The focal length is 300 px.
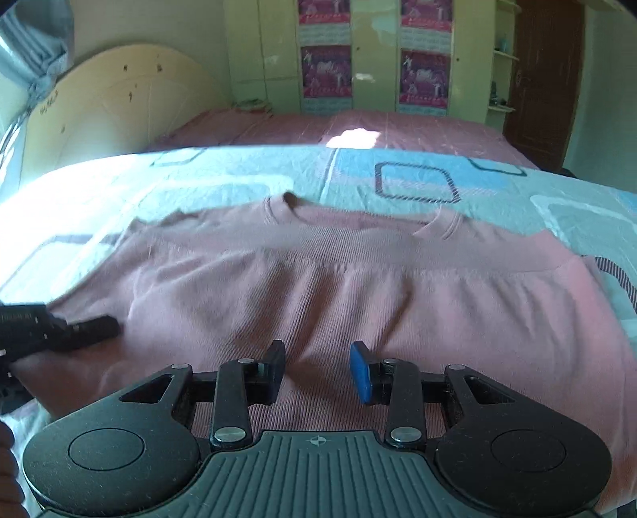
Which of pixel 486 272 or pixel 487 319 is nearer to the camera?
pixel 487 319

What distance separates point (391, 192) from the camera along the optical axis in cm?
33.9

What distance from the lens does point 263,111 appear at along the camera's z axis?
2.076m

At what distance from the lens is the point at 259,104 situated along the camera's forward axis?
2.125 metres

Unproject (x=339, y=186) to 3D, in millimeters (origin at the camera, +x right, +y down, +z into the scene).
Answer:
(25, -87, 352)

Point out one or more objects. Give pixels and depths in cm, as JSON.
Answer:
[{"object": "patterned bedsheet", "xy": [418, 175], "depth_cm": 37.4}, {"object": "cream headboard", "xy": [118, 103], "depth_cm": 104.3}]

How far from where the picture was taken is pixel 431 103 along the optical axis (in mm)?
1987

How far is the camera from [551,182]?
0.371 metres

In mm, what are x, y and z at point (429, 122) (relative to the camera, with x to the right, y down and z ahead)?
(613, -764, 1468)

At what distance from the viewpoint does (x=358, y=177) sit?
370 millimetres

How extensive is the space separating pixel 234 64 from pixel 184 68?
72.7 centimetres

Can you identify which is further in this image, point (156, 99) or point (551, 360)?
point (156, 99)

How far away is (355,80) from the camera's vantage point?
78.36 inches

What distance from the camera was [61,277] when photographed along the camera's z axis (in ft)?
0.828

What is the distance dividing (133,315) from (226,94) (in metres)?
2.427

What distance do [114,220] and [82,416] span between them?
375 millimetres

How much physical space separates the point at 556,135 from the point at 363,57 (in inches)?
83.84

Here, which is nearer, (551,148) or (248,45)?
(248,45)
